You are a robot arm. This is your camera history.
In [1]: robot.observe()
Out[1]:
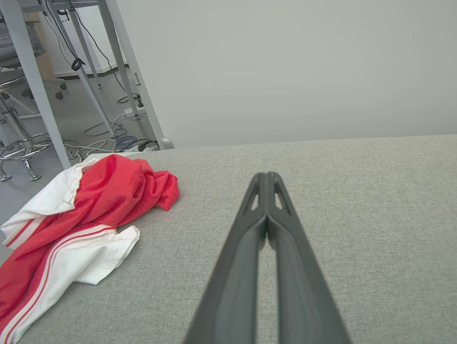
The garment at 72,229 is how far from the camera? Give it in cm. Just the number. 30.3
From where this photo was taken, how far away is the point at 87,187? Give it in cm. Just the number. 31.7
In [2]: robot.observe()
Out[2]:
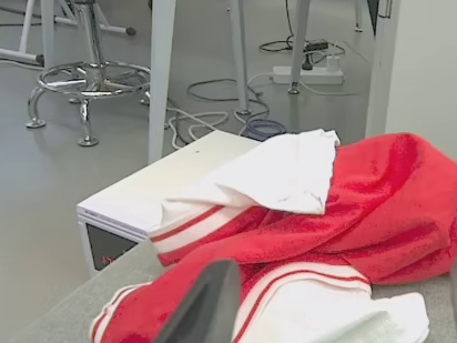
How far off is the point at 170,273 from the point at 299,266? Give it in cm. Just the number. 6.8
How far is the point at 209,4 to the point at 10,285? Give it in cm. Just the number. 220.8
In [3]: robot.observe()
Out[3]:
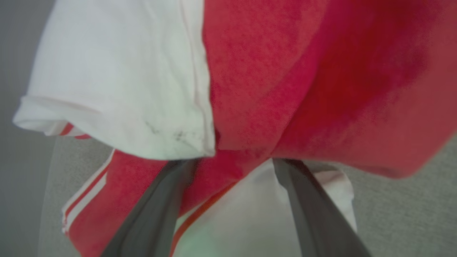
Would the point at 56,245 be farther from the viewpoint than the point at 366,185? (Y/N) Y
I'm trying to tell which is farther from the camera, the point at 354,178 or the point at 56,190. point at 56,190
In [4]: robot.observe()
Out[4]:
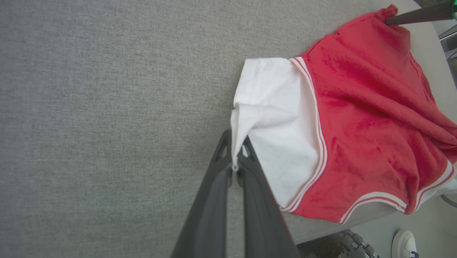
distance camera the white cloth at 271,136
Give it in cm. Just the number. 15.0
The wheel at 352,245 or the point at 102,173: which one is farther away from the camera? wheel at 352,245
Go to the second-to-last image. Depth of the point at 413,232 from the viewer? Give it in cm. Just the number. 8.9
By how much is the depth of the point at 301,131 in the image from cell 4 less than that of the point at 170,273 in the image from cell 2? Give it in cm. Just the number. 12.4
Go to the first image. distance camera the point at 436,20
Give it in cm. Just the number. 43.4
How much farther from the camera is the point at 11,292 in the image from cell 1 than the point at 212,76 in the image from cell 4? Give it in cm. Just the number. 10.5
